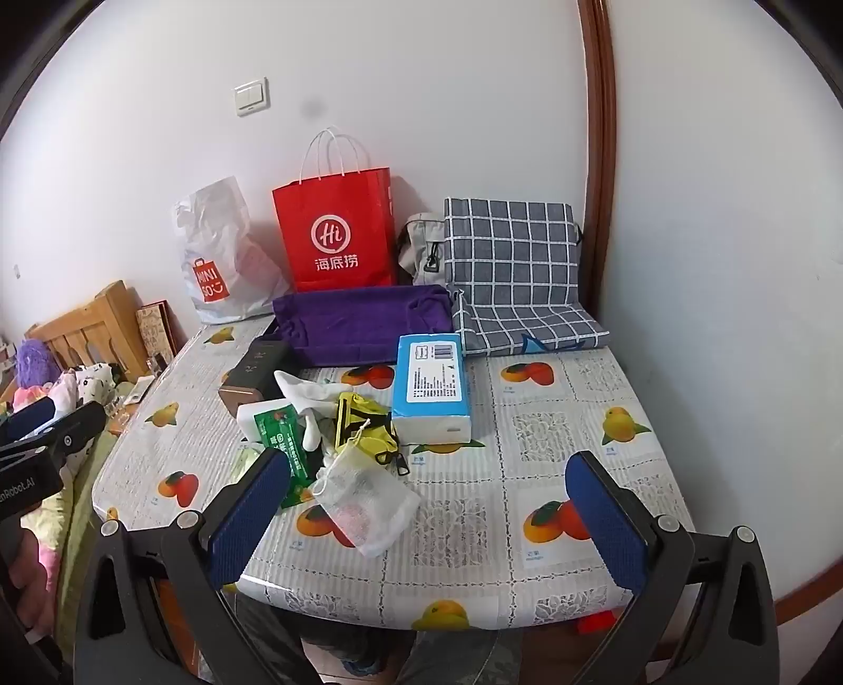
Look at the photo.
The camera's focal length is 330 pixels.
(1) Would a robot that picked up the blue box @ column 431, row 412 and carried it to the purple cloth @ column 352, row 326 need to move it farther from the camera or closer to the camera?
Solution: farther
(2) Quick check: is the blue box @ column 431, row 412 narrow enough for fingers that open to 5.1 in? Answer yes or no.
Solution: Yes
